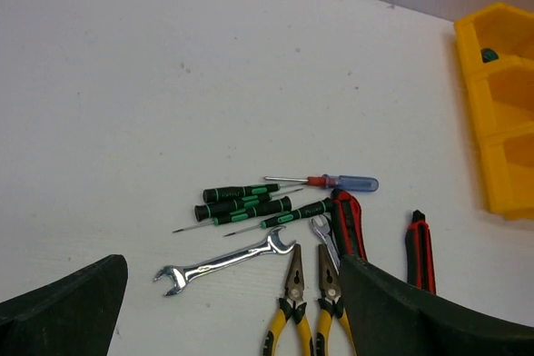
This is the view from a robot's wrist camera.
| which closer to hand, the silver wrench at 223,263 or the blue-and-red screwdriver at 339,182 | silver wrench |
